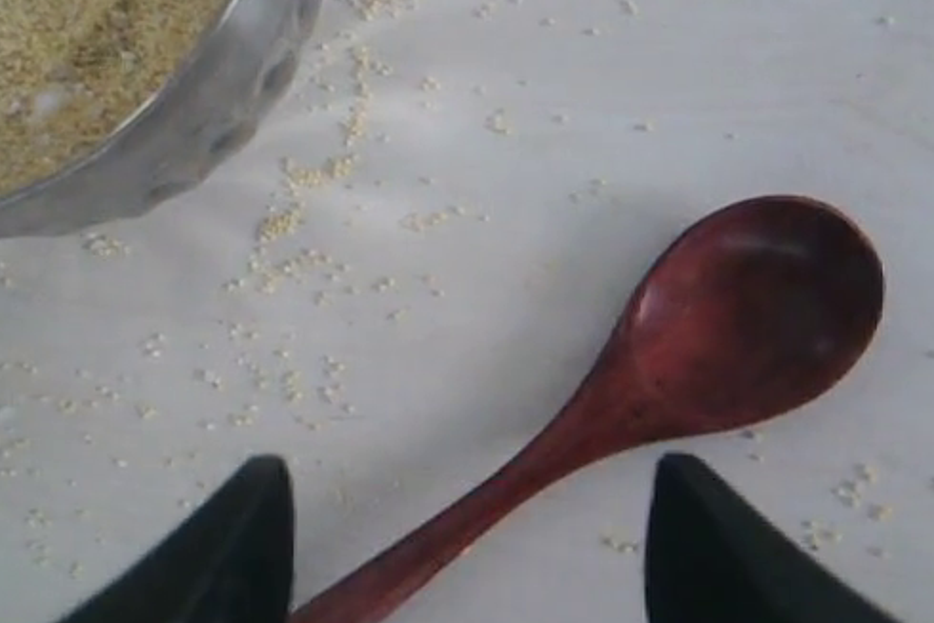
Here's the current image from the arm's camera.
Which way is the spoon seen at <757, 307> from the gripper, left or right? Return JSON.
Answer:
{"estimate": "right"}
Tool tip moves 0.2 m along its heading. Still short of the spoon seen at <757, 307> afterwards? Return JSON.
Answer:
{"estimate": false}
